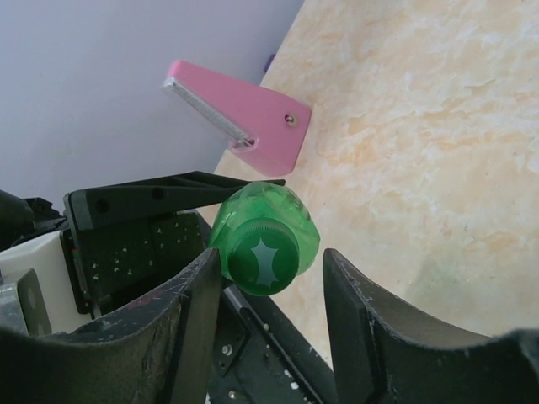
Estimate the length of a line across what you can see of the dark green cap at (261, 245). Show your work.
Physical size ≈ 3.1 cm
Endpoints: (259, 218), (266, 294)
Size in the image = √((266 − 259)² + (294 − 218)²) = 76 px
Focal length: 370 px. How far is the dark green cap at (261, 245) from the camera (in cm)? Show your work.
Distance = focal length × physical size ÷ size in the image = 370 × 3.1 ÷ 76 = 15.1 cm
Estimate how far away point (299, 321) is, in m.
0.408
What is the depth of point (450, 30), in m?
0.396
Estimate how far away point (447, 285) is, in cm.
29.8
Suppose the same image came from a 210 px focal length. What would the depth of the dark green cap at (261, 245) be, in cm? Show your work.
Distance = focal length × physical size ÷ size in the image = 210 × 3.1 ÷ 76 = 8.6 cm
